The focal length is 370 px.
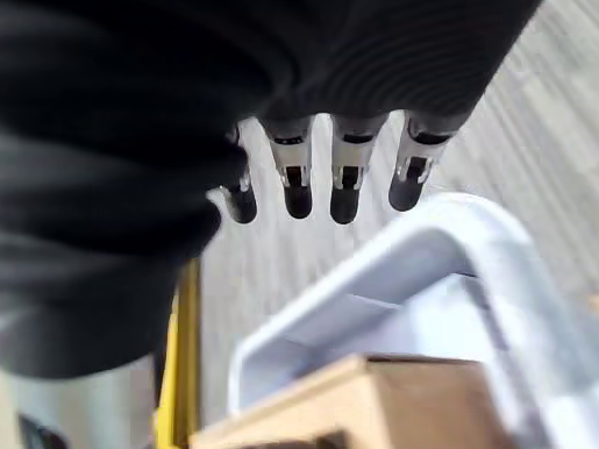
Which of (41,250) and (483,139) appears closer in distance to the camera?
(41,250)

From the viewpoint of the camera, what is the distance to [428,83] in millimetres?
91

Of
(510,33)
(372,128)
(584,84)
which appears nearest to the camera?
(510,33)

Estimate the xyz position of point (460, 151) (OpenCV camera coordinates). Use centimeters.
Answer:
(35.6, -15.9, 83.8)

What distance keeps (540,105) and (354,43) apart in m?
0.788

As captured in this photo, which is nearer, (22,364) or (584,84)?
(22,364)

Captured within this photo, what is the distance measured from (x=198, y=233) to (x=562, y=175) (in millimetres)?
760

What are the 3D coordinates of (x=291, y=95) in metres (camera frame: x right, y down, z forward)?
(-0.002, -0.030, 0.091)

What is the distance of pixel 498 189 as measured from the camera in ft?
2.457

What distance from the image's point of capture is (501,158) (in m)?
0.753

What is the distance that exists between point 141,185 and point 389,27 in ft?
0.176

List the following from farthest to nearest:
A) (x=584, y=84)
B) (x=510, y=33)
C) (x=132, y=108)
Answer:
(x=584, y=84) > (x=510, y=33) > (x=132, y=108)

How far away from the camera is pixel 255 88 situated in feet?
0.217

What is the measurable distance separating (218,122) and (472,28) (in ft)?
0.172

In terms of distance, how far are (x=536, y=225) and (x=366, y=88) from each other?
0.721 meters

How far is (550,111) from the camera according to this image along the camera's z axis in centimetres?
68.8

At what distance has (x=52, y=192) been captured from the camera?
5.4cm

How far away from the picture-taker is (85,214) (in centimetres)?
5.7

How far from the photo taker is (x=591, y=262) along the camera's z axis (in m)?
0.598

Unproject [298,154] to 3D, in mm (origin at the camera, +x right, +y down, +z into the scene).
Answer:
(-1, -29, 157)

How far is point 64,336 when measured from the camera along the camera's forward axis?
2.49 inches

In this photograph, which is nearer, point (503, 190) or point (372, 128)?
point (372, 128)

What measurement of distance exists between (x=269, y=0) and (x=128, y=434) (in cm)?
9.6
